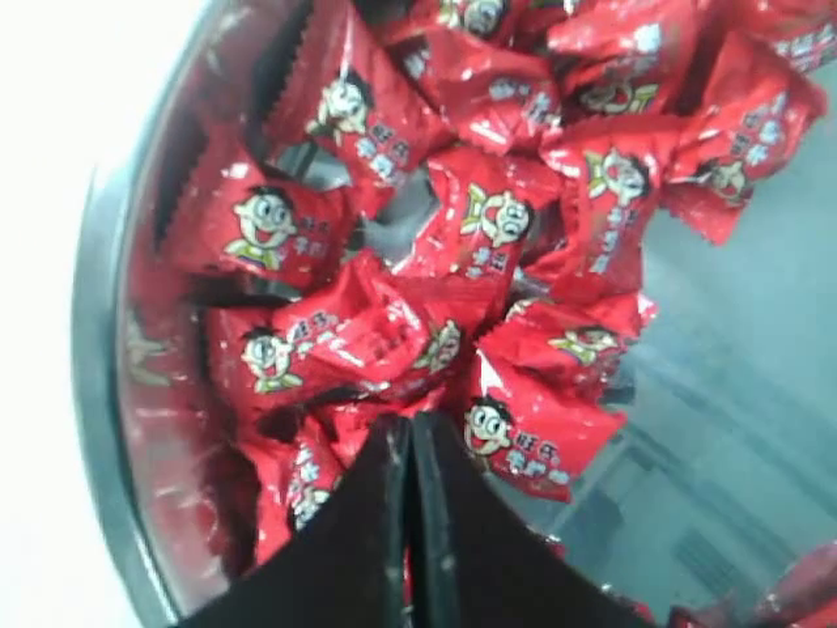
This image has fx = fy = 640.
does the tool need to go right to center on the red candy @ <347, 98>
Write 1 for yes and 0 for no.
0
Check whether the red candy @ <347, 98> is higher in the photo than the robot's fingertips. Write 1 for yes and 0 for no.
1
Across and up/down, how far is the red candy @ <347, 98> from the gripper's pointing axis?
left by 1.3 cm, up by 6.3 cm
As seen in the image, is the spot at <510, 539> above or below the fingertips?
below
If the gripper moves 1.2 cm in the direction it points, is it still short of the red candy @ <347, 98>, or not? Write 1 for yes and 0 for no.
1
